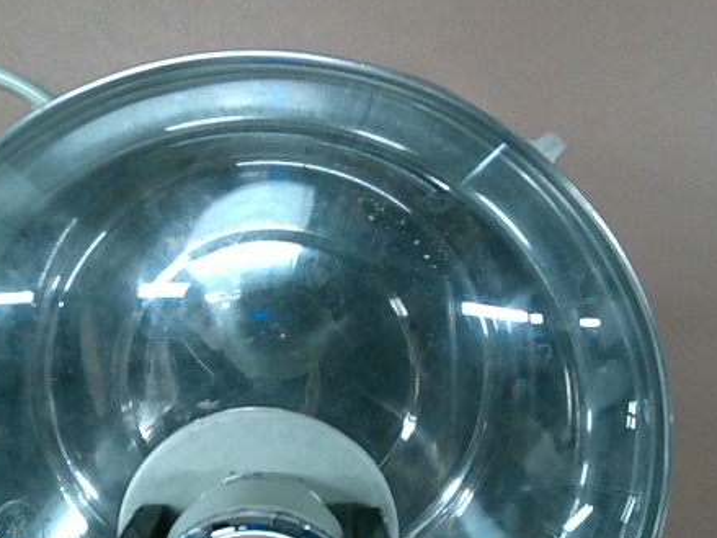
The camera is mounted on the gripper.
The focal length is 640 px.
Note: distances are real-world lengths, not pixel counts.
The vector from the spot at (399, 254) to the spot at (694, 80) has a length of 8.0 inches.
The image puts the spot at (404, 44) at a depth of 11.9 inches.
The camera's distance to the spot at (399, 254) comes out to 8.3 inches.
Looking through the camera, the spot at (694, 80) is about 12.7 inches away.
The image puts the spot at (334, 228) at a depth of 8.1 inches.
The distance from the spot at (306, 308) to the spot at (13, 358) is 3.8 inches.
